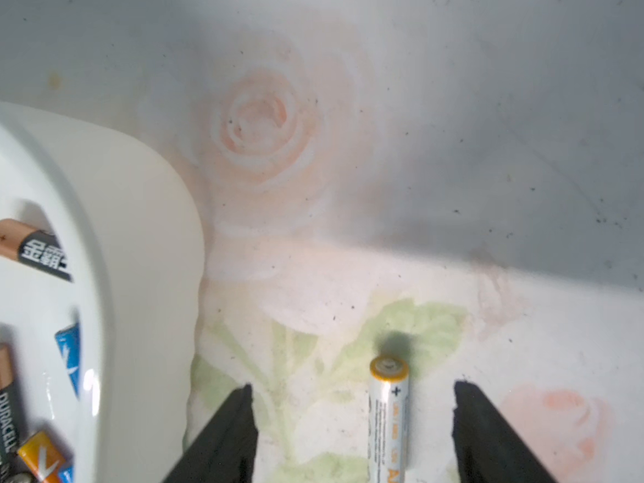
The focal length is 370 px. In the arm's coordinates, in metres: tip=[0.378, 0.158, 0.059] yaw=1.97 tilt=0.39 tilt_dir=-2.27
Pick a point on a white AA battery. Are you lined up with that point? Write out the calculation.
White AA battery: at (389, 371)
Going straight down, the gripper lands at: (367, 314)
Offset right in the picture ≈ 0.009 m
Offset up in the picture ≈ -0.016 m
Picture right, in the arm's axes = (cos(yaw), sin(yaw)) = (cos(1.97), sin(1.97)) = (-0.389, 0.921)
Picture up, in the arm's axes = (-sin(yaw), cos(yaw)) = (-0.921, -0.389)
Move = offset right × picture right + offset up × picture up = 0.009 × (-0.389, 0.921) + (-0.016) × (-0.921, -0.389) = (0.011, 0.015) m
Goal = tip + move = (0.378, 0.158) + (0.011, 0.015) = (0.389, 0.173) m
Length of the move = √(0.011² + 0.015²) = 0.019 m
Lined up (within 0.02 m)? 0.019 < 0.02, so yes
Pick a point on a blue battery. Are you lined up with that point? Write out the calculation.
Blue battery: at (66, 337)
Going straight down, the gripper lands at: (367, 314)
Offset right in the picture ≈ -0.126 m
Offset up in the picture ≈ -0.016 m
Picture right, in the arm's axes = (cos(yaw), sin(yaw)) = (cos(1.97), sin(1.97)) = (-0.389, 0.921)
Picture up, in the arm's axes = (-sin(yaw), cos(yaw)) = (-0.921, -0.389)
Move = offset right × picture right + offset up × picture up = -0.126 × (-0.389, 0.921) + (-0.016) × (-0.921, -0.389) = (0.064, -0.110) m
Goal = tip + move = (0.378, 0.158) + (0.064, -0.110) = (0.442, 0.048) m
Length of the move = √(0.064² + (-0.110)²) = 0.127 m
Lined up (within 0.02 m)? 0.127 ≥ 0.02, so no
